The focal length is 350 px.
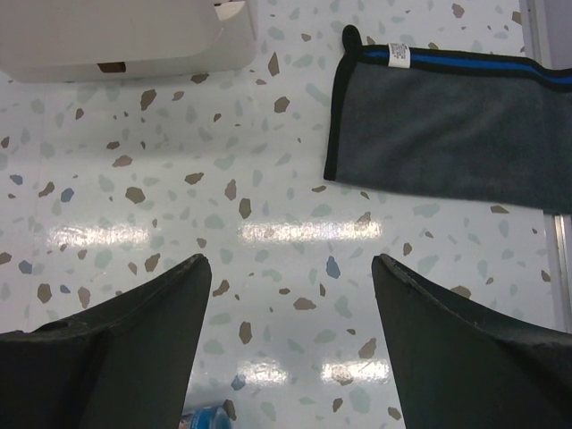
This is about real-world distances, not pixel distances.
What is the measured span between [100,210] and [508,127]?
414mm

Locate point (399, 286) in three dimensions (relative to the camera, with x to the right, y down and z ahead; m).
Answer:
(0.035, 0.022, 0.115)

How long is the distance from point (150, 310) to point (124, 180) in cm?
30.4

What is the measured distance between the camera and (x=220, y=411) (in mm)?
301

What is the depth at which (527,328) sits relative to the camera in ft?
0.24

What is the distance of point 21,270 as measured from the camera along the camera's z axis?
1.137ft

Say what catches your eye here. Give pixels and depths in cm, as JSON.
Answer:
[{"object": "dark pouch", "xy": [447, 125], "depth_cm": 34.5}]

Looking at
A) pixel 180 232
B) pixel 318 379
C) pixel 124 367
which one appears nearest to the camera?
pixel 124 367

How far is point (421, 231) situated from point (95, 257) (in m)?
0.32

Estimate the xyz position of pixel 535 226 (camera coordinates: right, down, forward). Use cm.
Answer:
(23.6, 0.6, 33.8)

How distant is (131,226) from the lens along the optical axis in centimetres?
34.9

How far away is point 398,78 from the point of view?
350 mm

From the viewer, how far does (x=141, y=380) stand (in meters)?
0.09

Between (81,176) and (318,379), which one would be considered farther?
(81,176)

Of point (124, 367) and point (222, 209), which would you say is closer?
point (124, 367)

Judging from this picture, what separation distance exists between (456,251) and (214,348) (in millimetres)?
249

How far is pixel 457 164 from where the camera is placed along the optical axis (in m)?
0.34

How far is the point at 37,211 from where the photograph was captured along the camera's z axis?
35.4 centimetres
